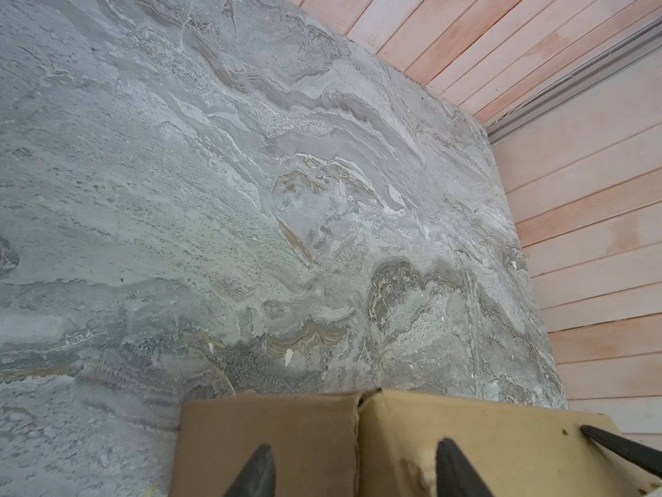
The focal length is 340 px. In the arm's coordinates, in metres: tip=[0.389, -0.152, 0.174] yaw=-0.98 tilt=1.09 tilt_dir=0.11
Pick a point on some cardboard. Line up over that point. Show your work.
Cardboard: pixel (352, 444)
Going straight down, the gripper lands at: (351, 462)
Gap right in the image ≈ 0.001 m
Gap up in the image ≈ 0.004 m
Image right, in the arm's axes = (cos(yaw), sin(yaw)) = (cos(-0.98), sin(-0.98)) = (0.557, -0.830)
Image up, in the arm's axes = (-sin(yaw), cos(yaw)) = (0.830, 0.557)
Move = gap right × image right + gap up × image up = 0.001 × (0.557, -0.830) + 0.004 × (0.830, 0.557) = (0.004, 0.001) m
New position = tip + move = (0.389, -0.152) + (0.004, 0.001) = (0.393, -0.151) m
Distance to move = √(0.004² + 0.001²) = 0.004 m
Lined up already (within 0.02 m)? 0.004 < 0.02, so yes
